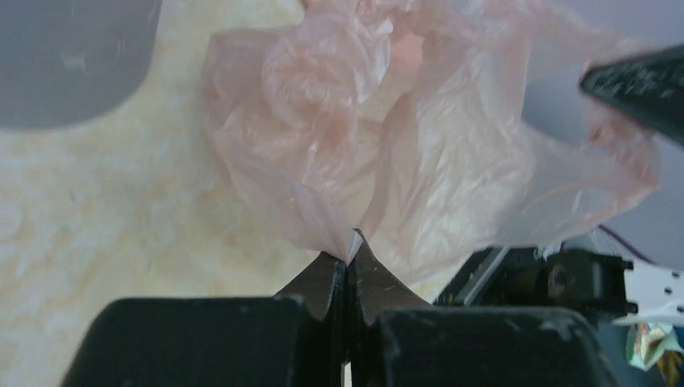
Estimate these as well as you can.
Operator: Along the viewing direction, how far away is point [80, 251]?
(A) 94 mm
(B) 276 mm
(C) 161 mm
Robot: B
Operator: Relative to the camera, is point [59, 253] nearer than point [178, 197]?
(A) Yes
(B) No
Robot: A
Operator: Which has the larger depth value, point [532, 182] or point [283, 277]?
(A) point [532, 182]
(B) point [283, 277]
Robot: B
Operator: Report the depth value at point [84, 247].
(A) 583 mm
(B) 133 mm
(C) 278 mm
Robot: C
